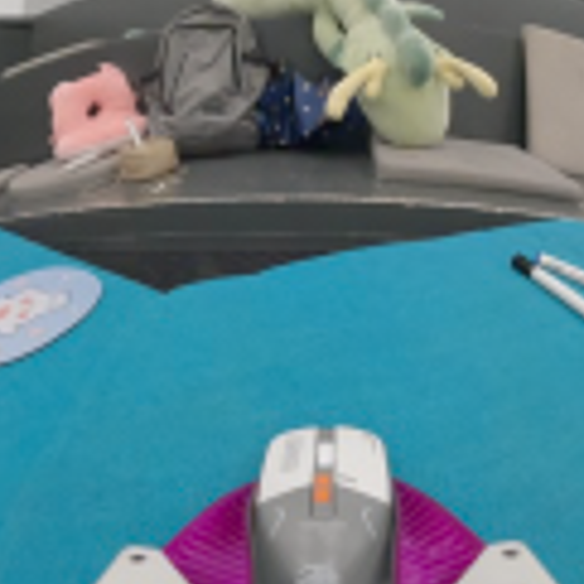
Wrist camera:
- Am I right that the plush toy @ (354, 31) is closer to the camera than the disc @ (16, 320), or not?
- Nope
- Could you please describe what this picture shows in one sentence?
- A grey and white computer mouse sits in front of the camera over a blue-covered table with markers and a round-edged mat on it, while a backpack, a green plush toy and other items rest on a dark bench behind.
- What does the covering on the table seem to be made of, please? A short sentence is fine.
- It seems to be made of fabric.
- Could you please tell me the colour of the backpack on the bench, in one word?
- Grey
